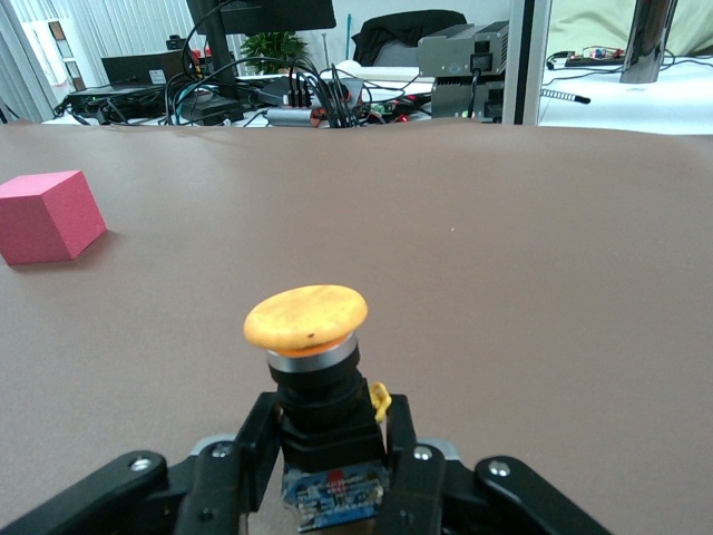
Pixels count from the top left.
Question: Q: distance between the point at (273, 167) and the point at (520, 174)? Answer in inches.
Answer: Approximately 11.2 in.

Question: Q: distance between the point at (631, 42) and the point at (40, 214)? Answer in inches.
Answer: Approximately 37.1 in.

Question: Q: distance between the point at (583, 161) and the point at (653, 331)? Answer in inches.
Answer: Approximately 10.9 in.

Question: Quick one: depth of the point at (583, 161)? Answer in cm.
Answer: Approximately 44.5 cm.

